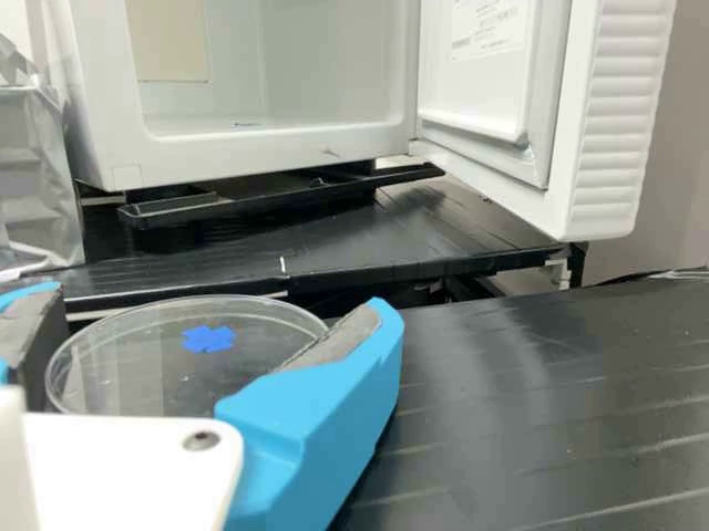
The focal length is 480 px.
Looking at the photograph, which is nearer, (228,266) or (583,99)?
(583,99)

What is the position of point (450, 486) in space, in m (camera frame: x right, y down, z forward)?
(0.025, 0.060, 0.132)

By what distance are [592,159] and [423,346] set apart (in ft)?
0.376

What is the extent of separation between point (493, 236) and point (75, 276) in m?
0.282

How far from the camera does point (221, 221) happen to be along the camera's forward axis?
41.1 centimetres

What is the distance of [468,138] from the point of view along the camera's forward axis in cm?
35.7

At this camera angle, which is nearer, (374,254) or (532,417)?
(532,417)

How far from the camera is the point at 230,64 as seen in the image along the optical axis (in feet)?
2.109

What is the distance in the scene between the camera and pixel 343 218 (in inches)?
16.24

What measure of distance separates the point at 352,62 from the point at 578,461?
0.499 metres

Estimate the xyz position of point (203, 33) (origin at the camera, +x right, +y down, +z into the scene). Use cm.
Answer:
(-19.7, -29.4, 61.8)

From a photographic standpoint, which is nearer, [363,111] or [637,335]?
[637,335]

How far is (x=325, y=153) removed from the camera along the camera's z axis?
45.6 cm

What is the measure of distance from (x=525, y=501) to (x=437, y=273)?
0.624ft

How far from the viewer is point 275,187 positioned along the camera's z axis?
442mm

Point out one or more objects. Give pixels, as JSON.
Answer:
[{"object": "clear lid", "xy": [116, 358]}]

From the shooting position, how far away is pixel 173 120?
0.626 meters

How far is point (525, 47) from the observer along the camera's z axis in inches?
9.97
